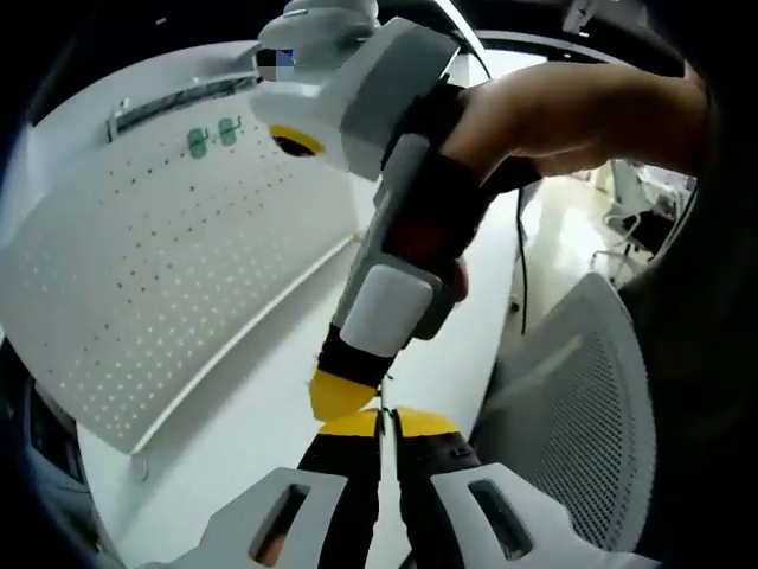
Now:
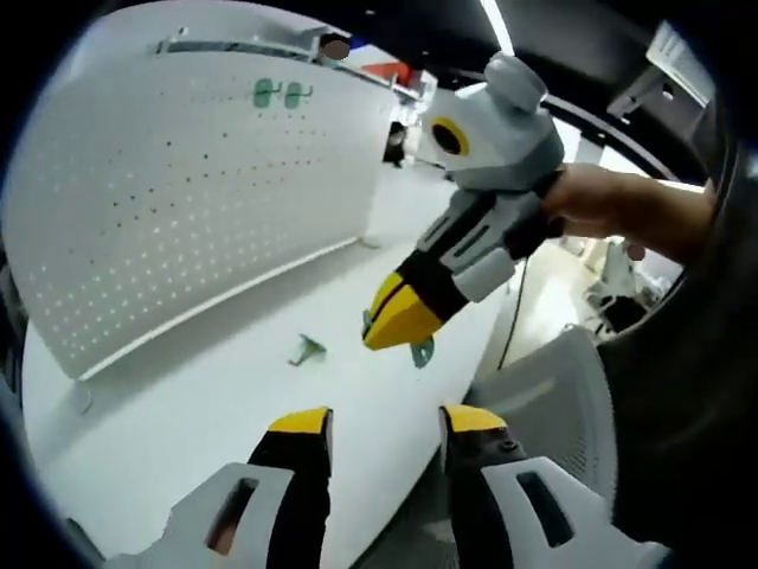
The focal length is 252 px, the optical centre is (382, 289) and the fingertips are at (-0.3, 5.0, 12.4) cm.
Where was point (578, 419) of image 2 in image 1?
[609, 381]
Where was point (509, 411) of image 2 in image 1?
[542, 379]
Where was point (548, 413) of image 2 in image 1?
[579, 378]
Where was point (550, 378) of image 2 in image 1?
[577, 335]
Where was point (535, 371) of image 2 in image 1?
[557, 331]
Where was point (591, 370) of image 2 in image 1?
[615, 322]
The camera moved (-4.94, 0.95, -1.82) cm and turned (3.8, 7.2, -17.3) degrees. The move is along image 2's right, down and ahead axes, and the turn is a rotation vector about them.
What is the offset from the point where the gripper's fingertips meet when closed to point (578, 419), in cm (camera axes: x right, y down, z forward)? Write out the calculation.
Match in image 1: (609, 381)
Lens distortion: too large to triangulate
Depth ≈ 15.8 cm
Right of the camera ≈ 18.3 cm
Down from the camera ≈ 12.1 cm
Offset = (right, down, depth) - fingertips = (18.3, 12.1, 15.8) - (-0.3, 5.0, 12.4) = (18.6, 7.1, 3.4) cm
Between the fingers? no
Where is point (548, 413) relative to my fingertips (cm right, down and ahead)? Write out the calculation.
Match in image 1: (579, 378)
Lens distortion: too large to triangulate
Depth ≈ 19.1 cm
Right of the camera ≈ 16.8 cm
Down from the camera ≈ 12.4 cm
Offset = (right, down, depth) - fingertips = (16.8, 12.4, 19.1) - (-0.3, 5.0, 12.4) = (17.1, 7.4, 6.7) cm
Between the fingers? no
